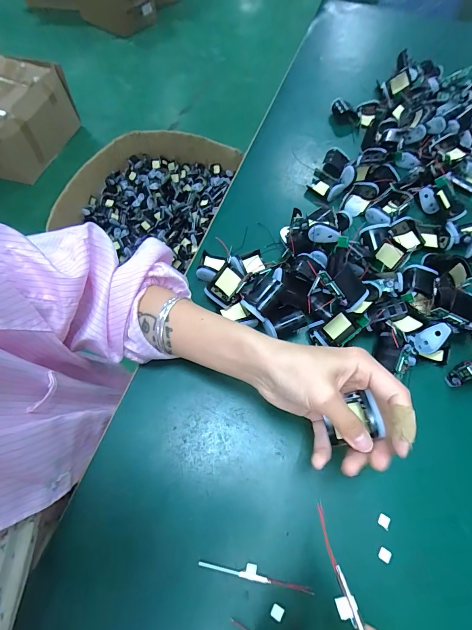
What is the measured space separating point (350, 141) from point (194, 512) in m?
0.556

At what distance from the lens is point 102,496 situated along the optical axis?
29.4cm

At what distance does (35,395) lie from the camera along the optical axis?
10.73 inches

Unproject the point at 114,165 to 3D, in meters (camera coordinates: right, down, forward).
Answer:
(-0.468, -0.575, 1.240)

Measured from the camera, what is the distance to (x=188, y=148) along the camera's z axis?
1.146 meters

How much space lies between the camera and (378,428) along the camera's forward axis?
24.0 centimetres

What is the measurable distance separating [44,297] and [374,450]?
0.291 meters

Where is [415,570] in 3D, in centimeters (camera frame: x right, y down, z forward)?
(14.8, 21.0, 26.4)

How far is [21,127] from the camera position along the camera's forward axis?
4.918 ft

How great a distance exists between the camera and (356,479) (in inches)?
11.78

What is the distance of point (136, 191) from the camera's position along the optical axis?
1140 mm

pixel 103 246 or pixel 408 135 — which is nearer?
pixel 103 246

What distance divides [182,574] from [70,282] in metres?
0.259

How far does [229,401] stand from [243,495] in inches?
3.36

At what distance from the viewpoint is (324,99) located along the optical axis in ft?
2.045

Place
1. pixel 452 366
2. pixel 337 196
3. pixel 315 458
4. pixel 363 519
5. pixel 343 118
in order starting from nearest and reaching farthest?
1. pixel 315 458
2. pixel 363 519
3. pixel 452 366
4. pixel 337 196
5. pixel 343 118

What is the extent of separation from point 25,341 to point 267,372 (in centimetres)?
19.5

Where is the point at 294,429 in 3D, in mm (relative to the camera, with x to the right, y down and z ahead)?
(59, 115, 323)

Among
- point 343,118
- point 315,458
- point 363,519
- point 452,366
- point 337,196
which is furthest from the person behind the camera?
point 343,118

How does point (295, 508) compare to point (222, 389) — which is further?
point (222, 389)

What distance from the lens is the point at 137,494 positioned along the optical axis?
29.3 centimetres

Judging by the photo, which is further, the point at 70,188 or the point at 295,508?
the point at 70,188

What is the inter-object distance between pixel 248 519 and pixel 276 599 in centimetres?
5.8
